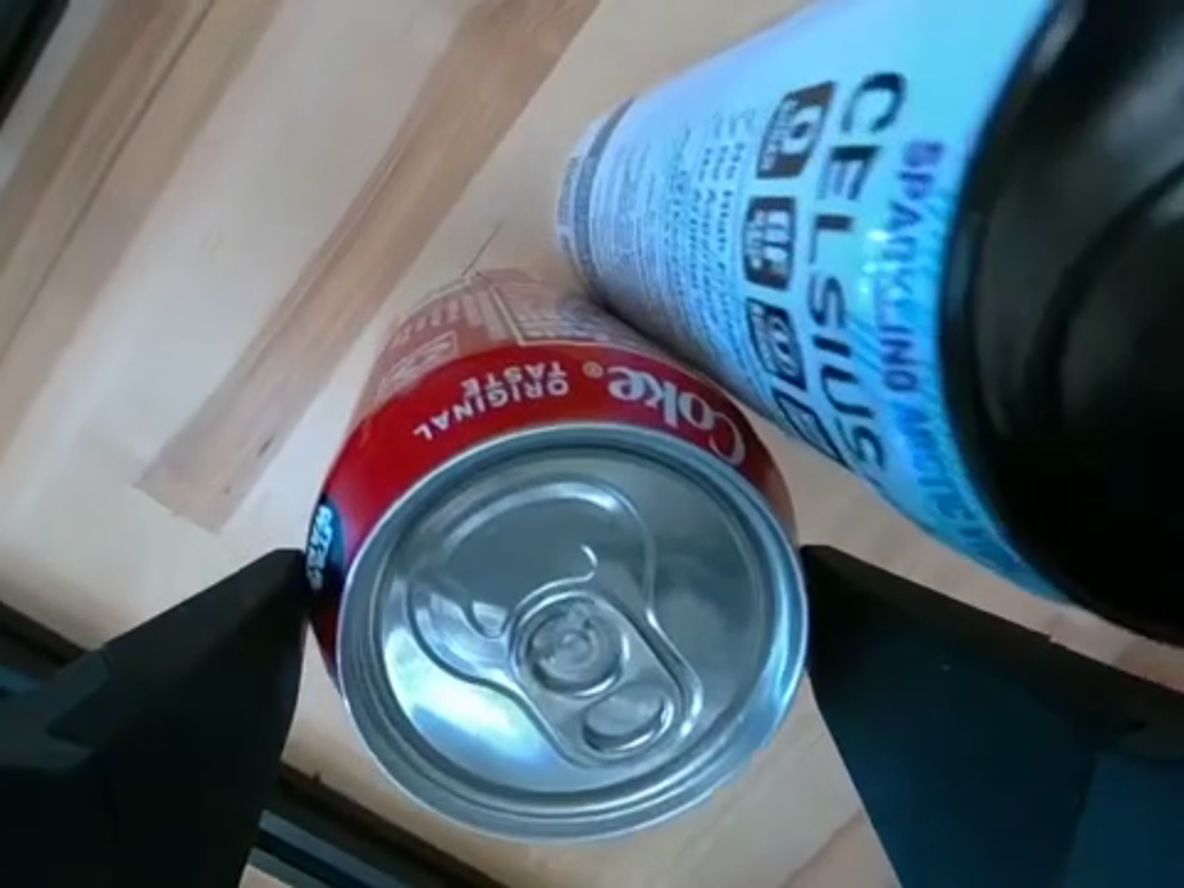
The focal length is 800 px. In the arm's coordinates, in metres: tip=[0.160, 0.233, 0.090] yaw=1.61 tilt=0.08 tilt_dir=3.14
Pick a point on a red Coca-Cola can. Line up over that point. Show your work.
Red Coca-Cola can: at (548, 580)
Spot straight below the gripper: (555, 590)
Offset right in the image ≈ -0.003 m
Offset up in the image ≈ 0.009 m
Image right, in the arm's axes = (cos(yaw), sin(yaw)) = (cos(1.61), sin(1.61)) = (-0.039, 0.999)
Image up, in the arm's axes = (-sin(yaw), cos(yaw)) = (-0.999, -0.039)
Move = offset right · image right + offset up · image up = -0.003 · (-0.039, 0.999) + 0.009 · (-0.999, -0.039) = (-0.009, -0.003) m
Target = tip + move = (0.160, 0.233) + (-0.009, -0.003) = (0.151, 0.230) m
Distance to move = √((-0.009)² + (-0.003)²) = 0.009 m
Lined up to begin with (within 0.02 m)? 0.009 < 0.02, so yes
